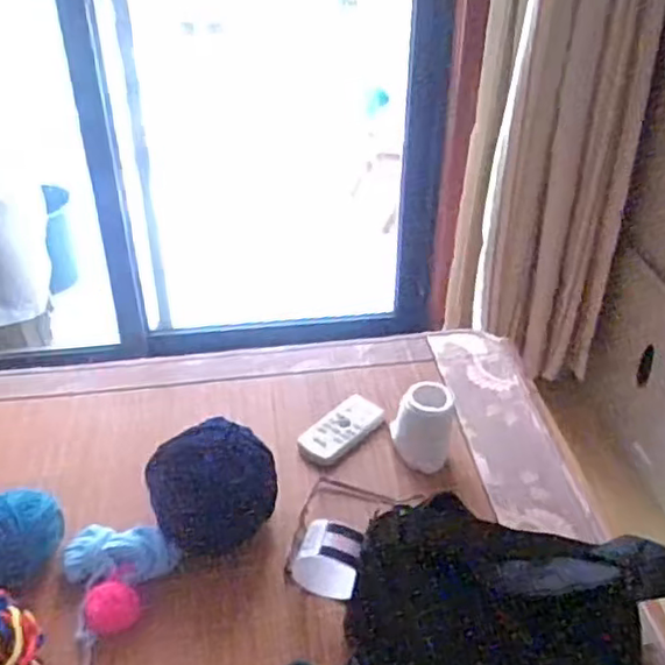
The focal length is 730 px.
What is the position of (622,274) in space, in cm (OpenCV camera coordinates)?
(58.6, -11.8, 144.9)

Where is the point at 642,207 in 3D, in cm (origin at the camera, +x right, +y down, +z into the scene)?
(59.2, -23.8, 136.7)

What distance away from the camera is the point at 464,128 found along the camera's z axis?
1457 mm

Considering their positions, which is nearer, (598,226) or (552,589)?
(552,589)

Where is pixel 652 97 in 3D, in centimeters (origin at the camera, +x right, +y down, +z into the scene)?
(57.2, -42.0, 127.1)

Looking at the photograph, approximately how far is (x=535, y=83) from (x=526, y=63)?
0.038 metres

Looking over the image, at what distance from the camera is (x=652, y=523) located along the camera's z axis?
56.63 inches

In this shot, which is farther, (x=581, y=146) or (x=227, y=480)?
(x=581, y=146)

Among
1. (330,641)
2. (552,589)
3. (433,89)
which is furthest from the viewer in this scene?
(433,89)

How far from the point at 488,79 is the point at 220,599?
42.10 inches

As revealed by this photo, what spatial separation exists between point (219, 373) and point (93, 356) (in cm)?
93.3

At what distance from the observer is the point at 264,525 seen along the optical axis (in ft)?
2.726

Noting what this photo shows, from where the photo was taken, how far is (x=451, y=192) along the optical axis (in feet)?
5.025

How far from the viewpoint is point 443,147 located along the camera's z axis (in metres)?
1.509

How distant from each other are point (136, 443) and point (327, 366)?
0.293 meters

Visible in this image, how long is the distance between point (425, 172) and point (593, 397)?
605mm

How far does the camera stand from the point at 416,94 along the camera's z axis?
151.8 centimetres

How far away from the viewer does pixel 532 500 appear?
0.868 meters

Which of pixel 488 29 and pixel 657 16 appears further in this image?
pixel 488 29

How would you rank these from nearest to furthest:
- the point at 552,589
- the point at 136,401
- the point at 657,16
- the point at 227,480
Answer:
the point at 552,589 → the point at 227,480 → the point at 136,401 → the point at 657,16

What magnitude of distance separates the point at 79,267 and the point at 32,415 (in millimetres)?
1451

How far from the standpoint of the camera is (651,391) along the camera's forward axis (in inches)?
55.22

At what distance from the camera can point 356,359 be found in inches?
42.56
